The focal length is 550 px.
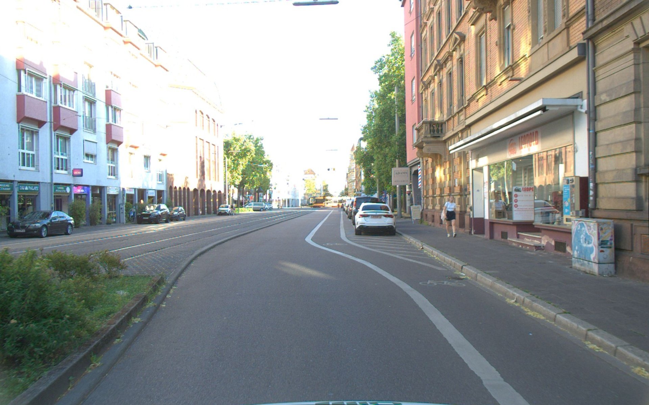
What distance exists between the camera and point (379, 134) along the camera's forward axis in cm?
4910

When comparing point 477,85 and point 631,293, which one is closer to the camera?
point 631,293

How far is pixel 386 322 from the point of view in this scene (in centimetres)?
713

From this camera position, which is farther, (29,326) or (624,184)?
(624,184)

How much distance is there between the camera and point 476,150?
2148cm

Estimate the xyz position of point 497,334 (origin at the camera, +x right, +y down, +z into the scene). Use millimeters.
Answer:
(2002, 1551, 6539)

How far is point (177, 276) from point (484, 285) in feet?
20.1

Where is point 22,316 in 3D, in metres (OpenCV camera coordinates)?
(-2.55, 0.93, 4.53)

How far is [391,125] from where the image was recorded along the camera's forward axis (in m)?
52.0

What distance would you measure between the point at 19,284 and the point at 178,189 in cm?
6385

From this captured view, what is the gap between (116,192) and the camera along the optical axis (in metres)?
48.1

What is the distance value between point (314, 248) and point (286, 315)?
1123 centimetres

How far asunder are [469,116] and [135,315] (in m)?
18.5

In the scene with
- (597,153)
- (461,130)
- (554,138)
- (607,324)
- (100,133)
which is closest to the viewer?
(607,324)

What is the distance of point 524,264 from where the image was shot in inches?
490

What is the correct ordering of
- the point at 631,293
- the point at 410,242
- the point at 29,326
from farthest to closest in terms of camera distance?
the point at 410,242, the point at 631,293, the point at 29,326

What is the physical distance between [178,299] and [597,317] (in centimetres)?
609

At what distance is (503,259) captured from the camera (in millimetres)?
13494

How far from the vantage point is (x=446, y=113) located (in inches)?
1070

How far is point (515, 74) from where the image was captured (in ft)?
55.1

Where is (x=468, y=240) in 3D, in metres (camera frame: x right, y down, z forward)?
(5.08, 1.43, 19.97)

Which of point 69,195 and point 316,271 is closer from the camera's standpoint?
point 316,271

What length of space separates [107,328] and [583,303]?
249 inches
